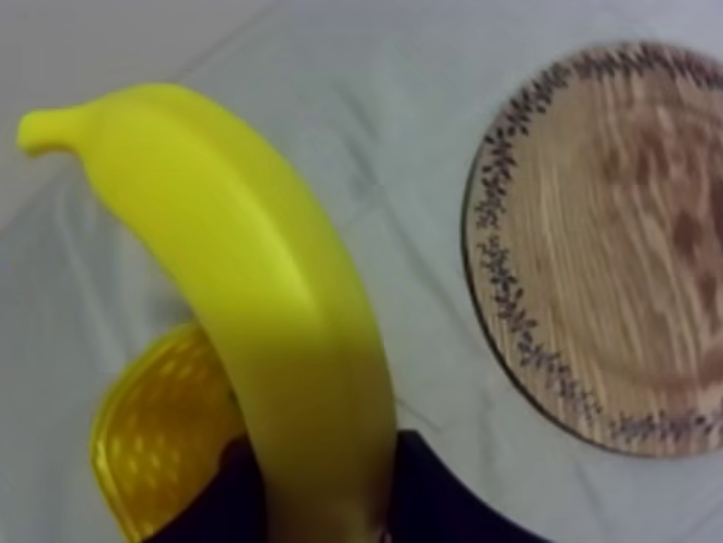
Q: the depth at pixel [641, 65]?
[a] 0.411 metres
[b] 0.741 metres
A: a
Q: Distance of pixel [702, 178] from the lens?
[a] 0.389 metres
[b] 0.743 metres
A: a
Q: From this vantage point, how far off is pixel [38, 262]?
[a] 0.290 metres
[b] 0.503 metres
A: b
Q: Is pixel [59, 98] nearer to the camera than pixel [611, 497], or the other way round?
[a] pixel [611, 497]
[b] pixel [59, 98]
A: a
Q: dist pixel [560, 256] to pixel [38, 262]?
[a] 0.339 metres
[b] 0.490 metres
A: b
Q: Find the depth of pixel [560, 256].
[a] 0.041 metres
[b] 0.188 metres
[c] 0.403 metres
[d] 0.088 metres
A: c
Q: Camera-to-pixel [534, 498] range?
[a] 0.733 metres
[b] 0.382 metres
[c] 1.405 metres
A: b
